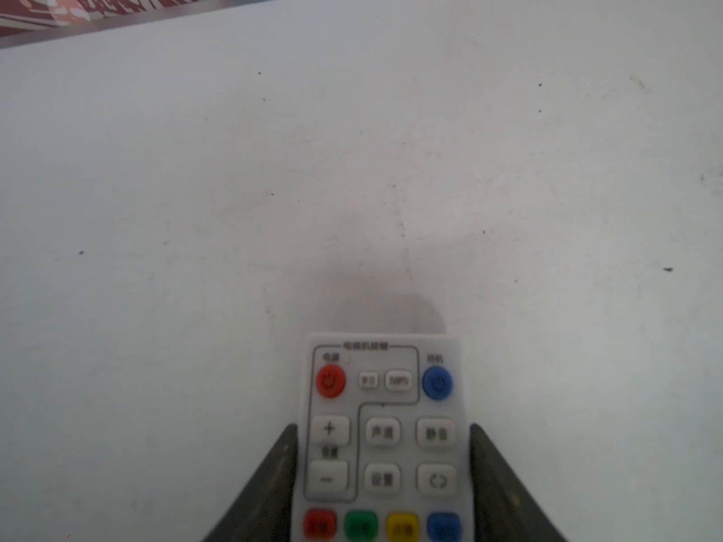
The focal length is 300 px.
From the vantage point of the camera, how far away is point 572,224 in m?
0.108

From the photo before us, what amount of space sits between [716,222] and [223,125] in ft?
0.639

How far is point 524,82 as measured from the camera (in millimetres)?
123

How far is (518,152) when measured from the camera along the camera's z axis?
0.116 meters

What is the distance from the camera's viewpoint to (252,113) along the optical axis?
132 millimetres

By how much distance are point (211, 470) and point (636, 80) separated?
0.213 m

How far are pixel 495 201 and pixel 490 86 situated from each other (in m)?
0.049

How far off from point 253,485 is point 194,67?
6.12 inches

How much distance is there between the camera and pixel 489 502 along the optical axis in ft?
0.233

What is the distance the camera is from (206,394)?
0.109 metres

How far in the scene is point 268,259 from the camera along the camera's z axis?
117 millimetres

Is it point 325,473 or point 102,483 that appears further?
point 102,483

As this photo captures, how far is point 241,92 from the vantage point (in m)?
0.135

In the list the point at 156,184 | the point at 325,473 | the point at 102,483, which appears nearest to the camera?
the point at 325,473

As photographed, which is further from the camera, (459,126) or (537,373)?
(459,126)

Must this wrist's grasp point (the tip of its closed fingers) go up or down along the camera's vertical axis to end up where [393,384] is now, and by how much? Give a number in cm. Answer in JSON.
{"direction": "up", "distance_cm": 1.9}

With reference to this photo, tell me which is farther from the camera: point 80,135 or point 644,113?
point 80,135

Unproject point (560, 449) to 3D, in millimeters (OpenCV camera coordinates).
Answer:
(64, 53, 95)

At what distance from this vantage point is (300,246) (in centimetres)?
11.7

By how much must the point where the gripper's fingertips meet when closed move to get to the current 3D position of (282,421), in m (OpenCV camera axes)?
(-0.032, -0.002, 0.010)

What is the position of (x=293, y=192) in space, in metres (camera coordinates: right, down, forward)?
(-0.026, -0.029, 0.122)

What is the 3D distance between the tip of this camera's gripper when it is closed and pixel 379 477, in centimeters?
1.4

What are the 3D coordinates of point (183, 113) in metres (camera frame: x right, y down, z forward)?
(-0.076, -0.063, 0.135)

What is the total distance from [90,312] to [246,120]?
9.0cm

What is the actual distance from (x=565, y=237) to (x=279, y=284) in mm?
107

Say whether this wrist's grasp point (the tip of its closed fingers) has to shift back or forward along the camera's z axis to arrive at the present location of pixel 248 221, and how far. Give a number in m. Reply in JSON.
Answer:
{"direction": "forward", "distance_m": 0.026}

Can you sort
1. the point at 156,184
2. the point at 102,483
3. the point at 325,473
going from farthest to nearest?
the point at 156,184, the point at 102,483, the point at 325,473
